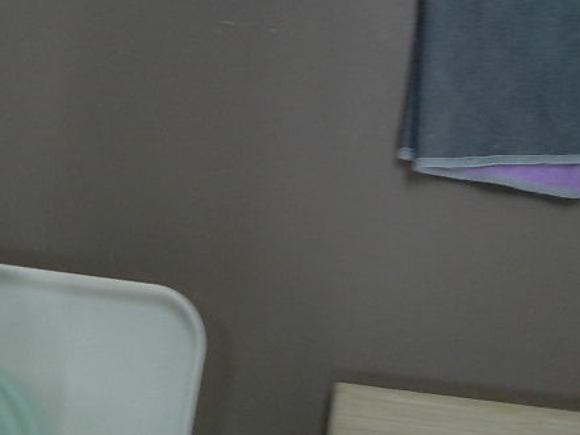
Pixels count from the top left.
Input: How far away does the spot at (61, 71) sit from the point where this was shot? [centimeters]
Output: approximately 37.1 cm
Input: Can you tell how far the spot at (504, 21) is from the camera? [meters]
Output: approximately 0.357 m
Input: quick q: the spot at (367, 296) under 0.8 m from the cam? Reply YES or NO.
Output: YES
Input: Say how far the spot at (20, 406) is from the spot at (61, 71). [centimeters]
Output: approximately 19.5 cm
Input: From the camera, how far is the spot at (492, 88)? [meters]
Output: approximately 0.353 m
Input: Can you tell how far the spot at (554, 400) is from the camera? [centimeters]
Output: approximately 34.0 cm
